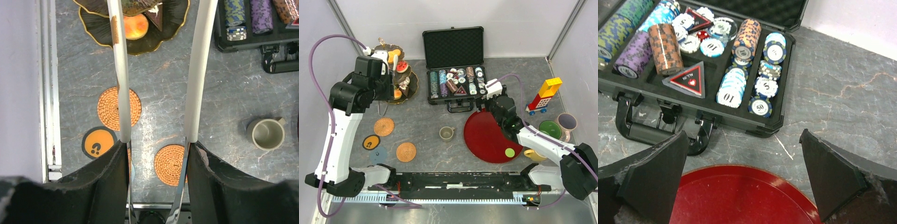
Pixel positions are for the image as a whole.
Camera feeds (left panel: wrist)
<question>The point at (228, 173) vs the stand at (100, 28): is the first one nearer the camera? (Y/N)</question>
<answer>Y</answer>
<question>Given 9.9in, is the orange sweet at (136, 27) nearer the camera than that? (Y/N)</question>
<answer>N</answer>
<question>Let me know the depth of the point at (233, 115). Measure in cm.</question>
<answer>46.2cm</answer>
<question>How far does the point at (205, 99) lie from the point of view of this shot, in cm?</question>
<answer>46.8cm</answer>
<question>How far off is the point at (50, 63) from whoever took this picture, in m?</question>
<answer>0.524m</answer>
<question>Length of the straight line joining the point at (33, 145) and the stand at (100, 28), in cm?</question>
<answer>34.7cm</answer>
